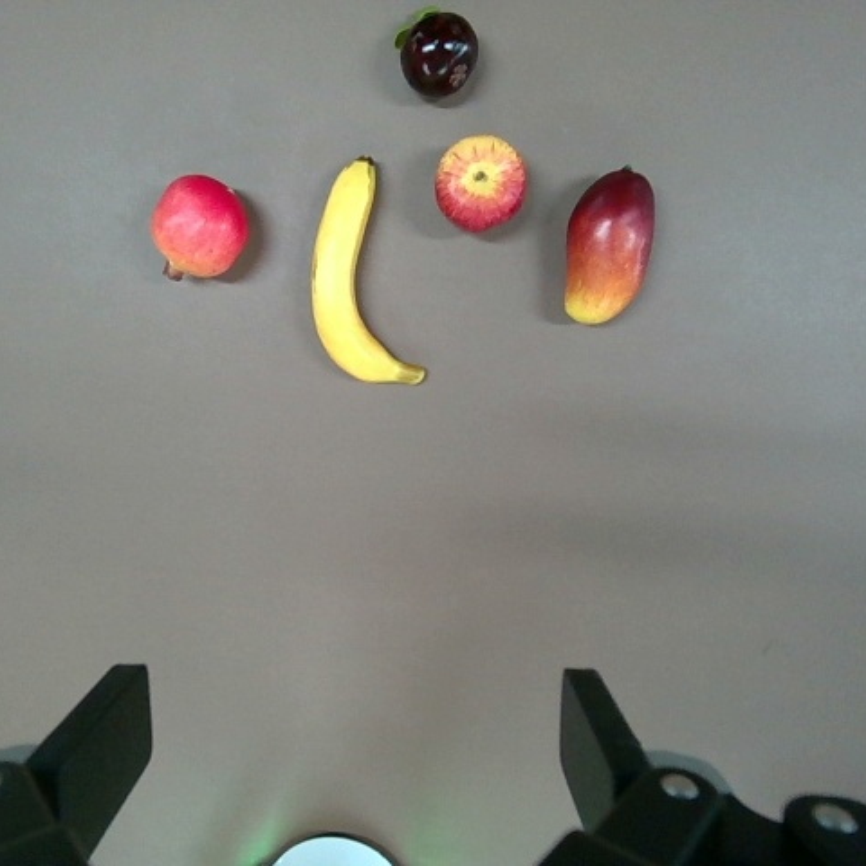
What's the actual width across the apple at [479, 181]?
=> 71 mm
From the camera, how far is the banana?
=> 592 mm
